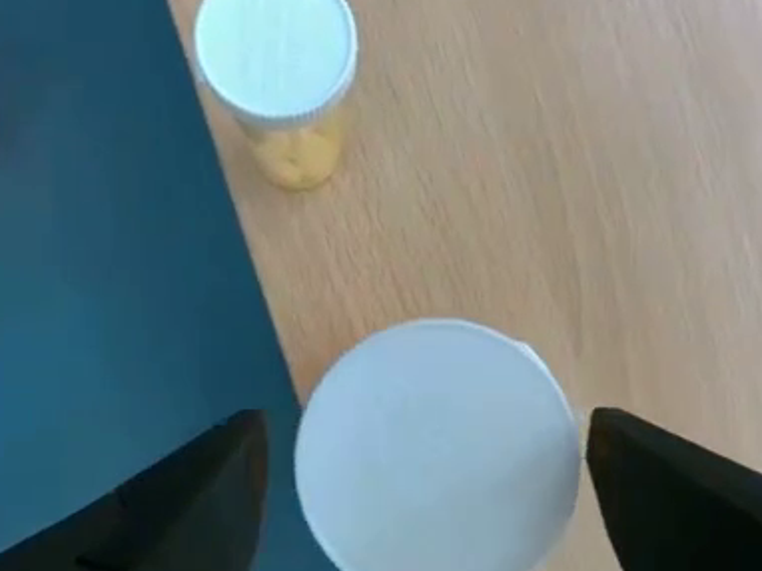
Query: Listing them left to right as the camera sees them, which should I name first, the white cap at x=435, y=464 or the bottle at x=280, y=68?
Result: the bottle
Query: If the image were mirrored left-to-right, which side would the bottle at x=280, y=68 be on relative to the white cap at x=435, y=464, left or right?
Result: right
